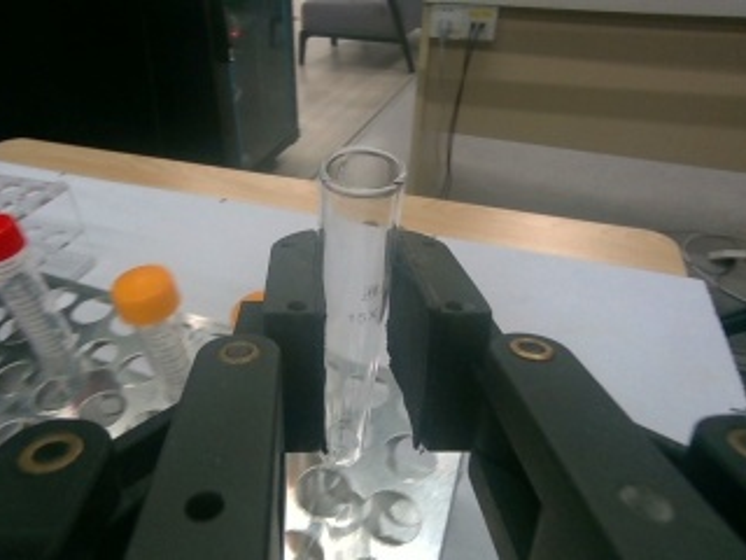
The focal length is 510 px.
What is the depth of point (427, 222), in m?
0.482
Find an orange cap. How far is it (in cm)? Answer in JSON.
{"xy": [145, 297], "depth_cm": 16.6}
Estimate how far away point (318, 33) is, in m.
3.409
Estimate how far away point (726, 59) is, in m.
1.197
